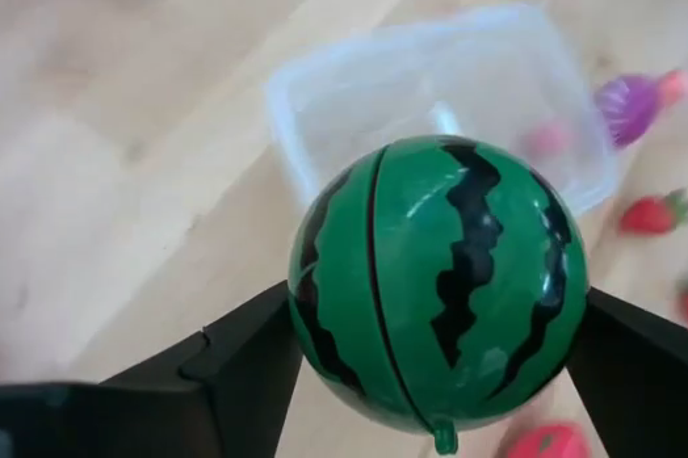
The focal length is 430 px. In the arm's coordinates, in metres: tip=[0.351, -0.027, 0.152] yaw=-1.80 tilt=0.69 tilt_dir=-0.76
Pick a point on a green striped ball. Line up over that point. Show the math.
Green striped ball: at (439, 281)
Where the gripper would land: (435, 300)
Gap right in the picture ≈ -0.017 m
Gap up in the picture ≈ 0.001 m
Picture right, in the arm's axes = (cos(yaw), sin(yaw)) = (cos(-1.80), sin(-1.80)) = (-0.227, -0.974)
Picture up, in the arm's axes = (-sin(yaw), cos(yaw)) = (0.974, -0.227)
Move = gap right * picture right + gap up * picture up = -0.017 * (-0.227, -0.974) + 0.001 * (0.974, -0.227) = (0.005, 0.016) m
New position = tip + move = (0.351, -0.027) + (0.005, 0.016) = (0.356, -0.011) m
Length of the move = sqrt(0.005^2 + 0.016^2) = 0.017 m
Lined up before the move (within 0.02 m)? 0.017 < 0.02, so yes
